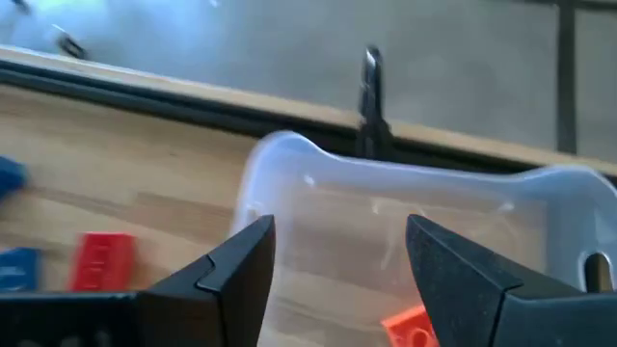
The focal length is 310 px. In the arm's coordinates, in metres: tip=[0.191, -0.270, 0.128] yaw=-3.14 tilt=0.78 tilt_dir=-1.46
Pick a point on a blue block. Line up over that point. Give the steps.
Blue block: pixel (20, 258)
Going straight down, the gripper lands at: (349, 273)
Error right in the image ≈ -0.250 m
Error up in the image ≈ 0.007 m
Image right, in the arm's axes = (cos(yaw), sin(yaw)) = (cos(-3.14), sin(-3.14)) = (-1.000, -0.002)
Image up, in the arm's axes = (-sin(yaw), cos(yaw)) = (0.002, -1.000)
Move = error right · image right + error up · image up = -0.250 · (-1.000, -0.002) + 0.007 · (0.002, -1.000) = (0.250, -0.007) m
New position = tip + move = (0.191, -0.270) + (0.250, -0.007) = (0.441, -0.277) m
Distance to move = √(0.250² + (-0.007)²) = 0.250 m
Lined up to begin with (within 0.02 m)? 0.250 ≥ 0.02, so no
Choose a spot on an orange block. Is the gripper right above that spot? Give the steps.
Orange block: pixel (408, 327)
Going straight down, the gripper lands at: (349, 273)
Error right in the image ≈ 0.041 m
Error up in the image ≈ -0.037 m
Image right, in the arm's axes = (cos(yaw), sin(yaw)) = (cos(-3.14), sin(-3.14)) = (-1.000, -0.002)
Image up, in the arm's axes = (-sin(yaw), cos(yaw)) = (0.002, -1.000)
Move = error right · image right + error up · image up = 0.041 · (-1.000, -0.002) + (-0.037) · (0.002, -1.000) = (-0.041, 0.037) m
New position = tip + move = (0.191, -0.270) + (-0.041, 0.037) = (0.150, -0.233) m
Distance to move = √((-0.041)² + 0.037²) = 0.055 m
Lined up (within 0.02 m)? 0.055 ≥ 0.02, so no
